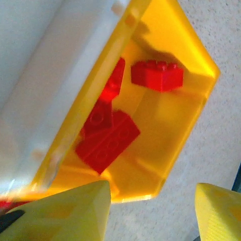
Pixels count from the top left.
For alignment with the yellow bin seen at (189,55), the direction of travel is right.
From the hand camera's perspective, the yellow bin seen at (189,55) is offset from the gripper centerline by 45 mm up.
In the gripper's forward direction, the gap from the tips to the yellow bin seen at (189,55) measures 118 mm.
